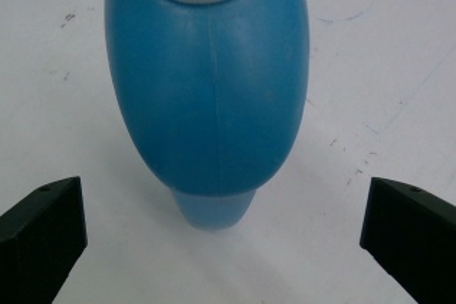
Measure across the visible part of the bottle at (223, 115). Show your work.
Actual size ≈ 4.6 cm
Opposite edges: (122, 115), (301, 115)
Size in the image = 301 - 122 = 179 px
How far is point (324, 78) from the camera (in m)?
0.246
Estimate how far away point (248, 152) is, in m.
0.077
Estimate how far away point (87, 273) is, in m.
0.222
